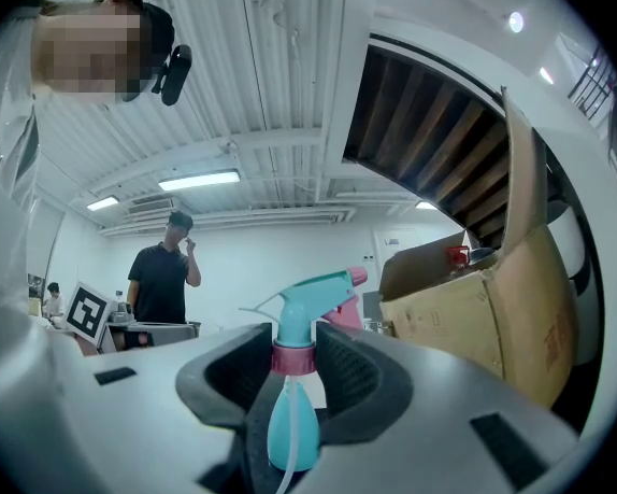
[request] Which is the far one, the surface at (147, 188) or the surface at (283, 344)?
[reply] surface at (147, 188)
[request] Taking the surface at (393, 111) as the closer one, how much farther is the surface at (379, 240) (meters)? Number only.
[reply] 1.73
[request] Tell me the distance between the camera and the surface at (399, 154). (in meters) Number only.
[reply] 1.56
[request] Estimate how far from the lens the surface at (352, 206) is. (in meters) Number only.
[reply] 2.64
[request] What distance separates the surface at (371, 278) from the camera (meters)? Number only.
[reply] 2.71
